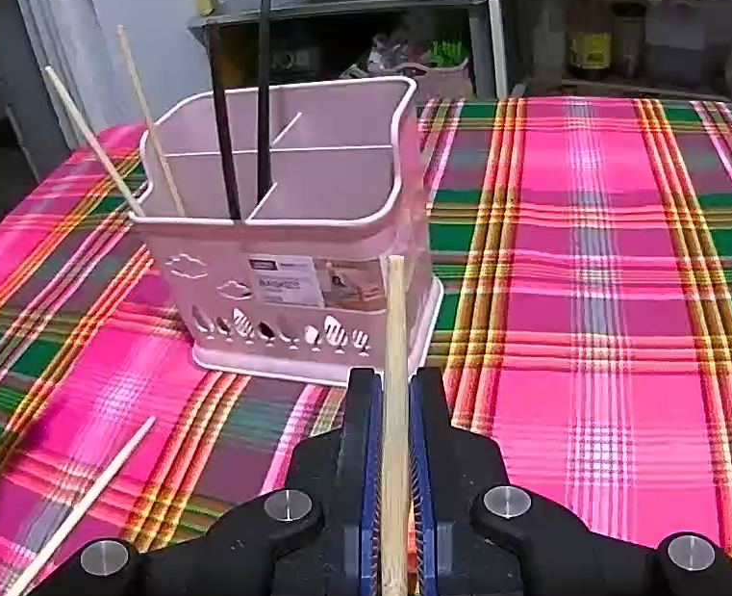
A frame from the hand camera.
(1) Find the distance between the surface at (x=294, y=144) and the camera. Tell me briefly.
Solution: Around 32.7 centimeters.
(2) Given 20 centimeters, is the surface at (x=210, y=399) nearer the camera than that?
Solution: nope
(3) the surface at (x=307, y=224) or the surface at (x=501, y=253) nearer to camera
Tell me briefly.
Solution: the surface at (x=307, y=224)
